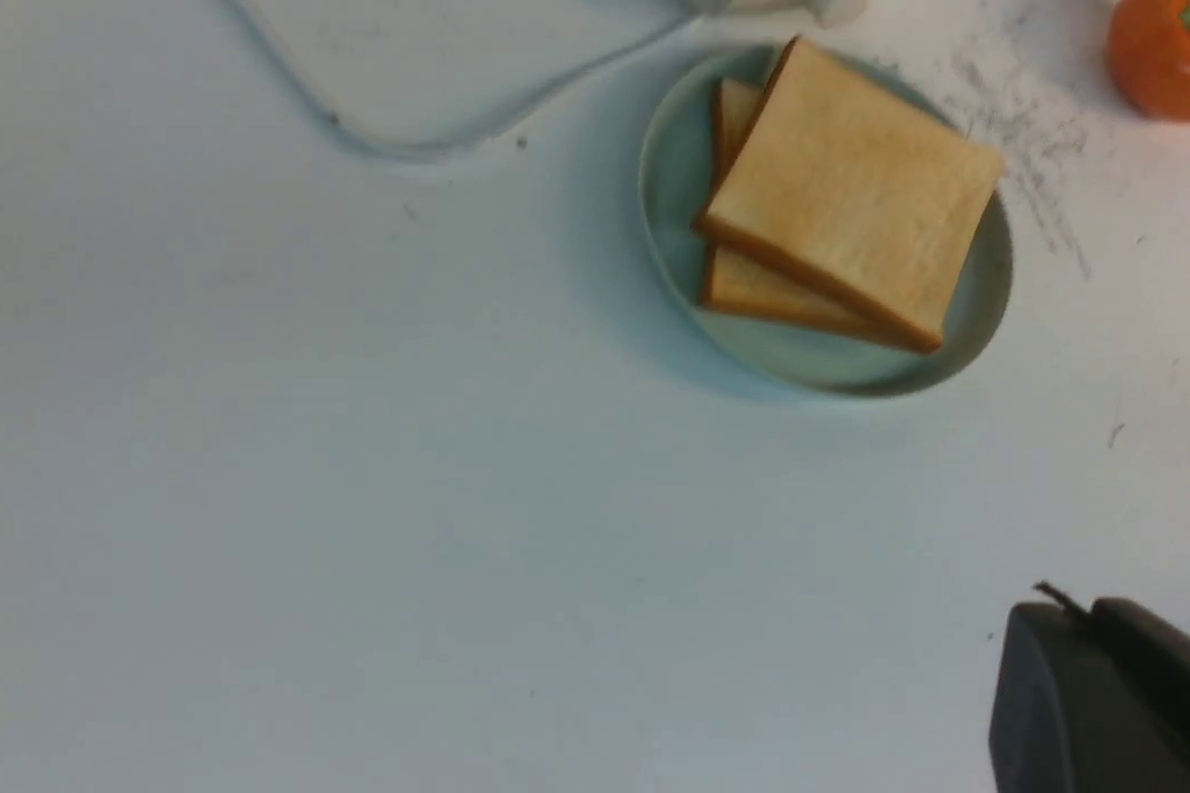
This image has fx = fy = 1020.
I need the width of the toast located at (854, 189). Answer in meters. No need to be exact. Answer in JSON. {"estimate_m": 0.11}
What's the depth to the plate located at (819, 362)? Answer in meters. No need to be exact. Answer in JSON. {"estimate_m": 0.45}
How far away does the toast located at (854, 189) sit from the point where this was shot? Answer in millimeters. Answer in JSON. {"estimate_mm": 446}
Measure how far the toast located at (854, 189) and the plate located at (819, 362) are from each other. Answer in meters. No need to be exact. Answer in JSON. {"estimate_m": 0.08}
